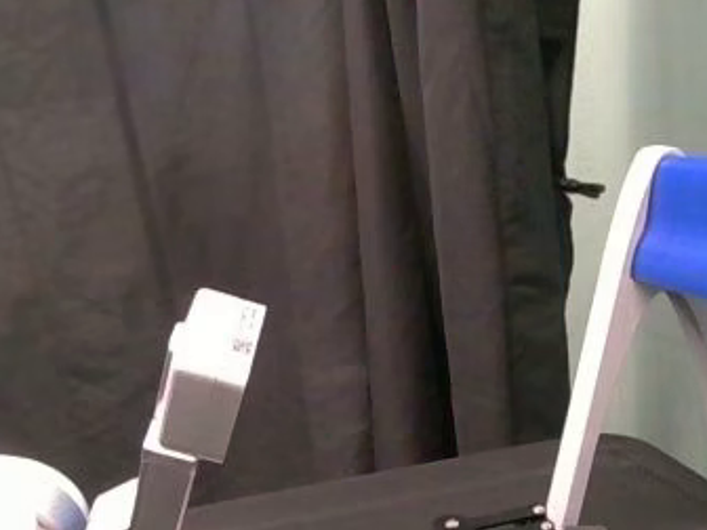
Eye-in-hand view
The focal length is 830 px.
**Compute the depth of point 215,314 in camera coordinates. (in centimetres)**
Approximately 26.0 centimetres.

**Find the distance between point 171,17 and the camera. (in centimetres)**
It's roughly 109.8 centimetres from the lens.

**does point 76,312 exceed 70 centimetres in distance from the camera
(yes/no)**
yes

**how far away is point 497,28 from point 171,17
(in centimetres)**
Straight line: 46.6 centimetres.

